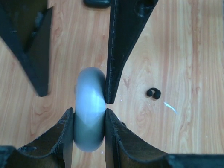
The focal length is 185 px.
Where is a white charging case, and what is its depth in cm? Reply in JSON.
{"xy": [89, 115], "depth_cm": 12.8}
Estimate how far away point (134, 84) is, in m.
0.38
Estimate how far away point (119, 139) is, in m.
0.09
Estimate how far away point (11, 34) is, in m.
0.10
